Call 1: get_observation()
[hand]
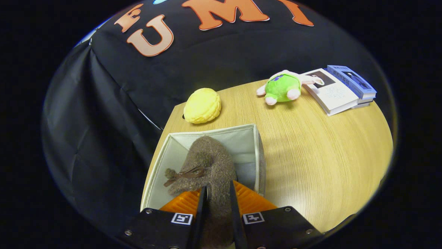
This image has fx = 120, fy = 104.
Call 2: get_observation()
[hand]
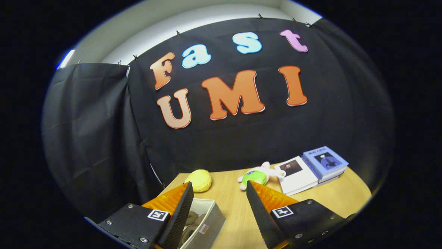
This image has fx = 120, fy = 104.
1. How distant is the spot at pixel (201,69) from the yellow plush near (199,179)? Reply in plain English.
As the crow flies, the yellow plush near (199,179) to the spot at pixel (201,69) is 0.794 m.
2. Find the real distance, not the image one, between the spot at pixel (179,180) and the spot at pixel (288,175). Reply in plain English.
distance from the spot at pixel (179,180) to the spot at pixel (288,175) is roughly 0.661 m
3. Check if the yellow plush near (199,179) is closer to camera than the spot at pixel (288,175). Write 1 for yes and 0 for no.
0
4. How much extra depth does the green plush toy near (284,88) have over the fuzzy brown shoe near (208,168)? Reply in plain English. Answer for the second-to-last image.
The green plush toy near (284,88) sits deeper in the scene than the fuzzy brown shoe near (208,168), by 0.186 m.
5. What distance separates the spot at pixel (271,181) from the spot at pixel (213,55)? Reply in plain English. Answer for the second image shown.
The distance separating the spot at pixel (271,181) and the spot at pixel (213,55) is roughly 0.964 m.
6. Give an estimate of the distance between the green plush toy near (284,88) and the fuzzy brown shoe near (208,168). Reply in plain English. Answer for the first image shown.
A straight line from the green plush toy near (284,88) to the fuzzy brown shoe near (208,168) would be 0.342 m long.
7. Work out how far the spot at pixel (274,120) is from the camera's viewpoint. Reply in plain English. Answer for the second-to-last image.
The camera's distance to the spot at pixel (274,120) comes out to 0.371 m.
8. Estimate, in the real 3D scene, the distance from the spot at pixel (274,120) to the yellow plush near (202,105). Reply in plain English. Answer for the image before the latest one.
The distance of the spot at pixel (274,120) from the yellow plush near (202,105) is about 0.251 m.
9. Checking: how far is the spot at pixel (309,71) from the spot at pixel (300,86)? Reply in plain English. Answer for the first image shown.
The straight-line distance between the spot at pixel (309,71) and the spot at pixel (300,86) is 0.238 m.
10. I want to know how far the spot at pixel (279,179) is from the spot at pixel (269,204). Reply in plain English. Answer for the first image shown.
The direct distance between the spot at pixel (279,179) and the spot at pixel (269,204) works out to 0.204 m.
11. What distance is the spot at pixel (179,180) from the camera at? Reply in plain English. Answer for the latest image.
The camera is separated from the spot at pixel (179,180) by 0.702 m.
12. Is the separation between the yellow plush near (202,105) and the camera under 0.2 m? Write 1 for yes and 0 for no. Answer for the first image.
0
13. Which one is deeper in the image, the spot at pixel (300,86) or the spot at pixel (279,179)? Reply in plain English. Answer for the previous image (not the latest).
Between the spot at pixel (300,86) and the spot at pixel (279,179), the one that lies farther from the camera is the spot at pixel (300,86).
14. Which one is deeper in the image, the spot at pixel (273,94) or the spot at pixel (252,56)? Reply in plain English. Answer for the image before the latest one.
Of the spot at pixel (252,56) and the spot at pixel (273,94), the one farther from the camera is the spot at pixel (252,56).
